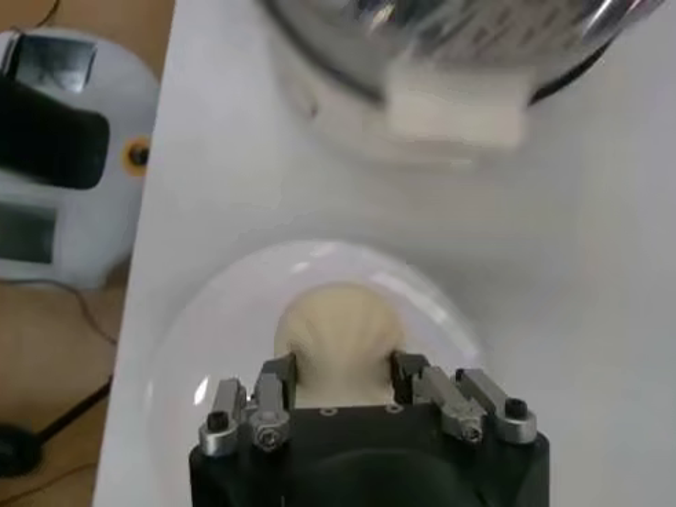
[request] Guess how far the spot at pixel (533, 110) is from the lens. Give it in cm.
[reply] 49.3
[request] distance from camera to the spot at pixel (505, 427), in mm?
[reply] 149
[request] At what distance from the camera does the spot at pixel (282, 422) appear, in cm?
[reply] 14.4
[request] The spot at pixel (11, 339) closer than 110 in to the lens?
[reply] Yes.
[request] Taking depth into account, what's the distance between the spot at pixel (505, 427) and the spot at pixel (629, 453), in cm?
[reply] 41.2
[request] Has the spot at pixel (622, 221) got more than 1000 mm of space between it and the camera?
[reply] No.
